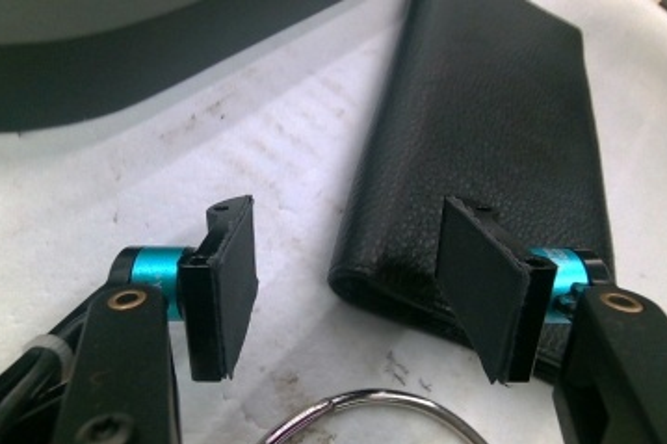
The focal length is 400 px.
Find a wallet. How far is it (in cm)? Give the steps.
Pixel: (483, 134)
Endpoints: (370, 133), (604, 207)
Size in pixels = sqrt((604 - 370)**2 + (207 - 133)**2) = 245 px
Real size ~ 8.9 cm
Distance = focal length * real size / size in pixels = 400 * 8.9 / 245 = 14.5 cm
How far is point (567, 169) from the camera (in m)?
0.147
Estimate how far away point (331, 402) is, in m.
0.106
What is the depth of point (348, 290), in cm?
11.3
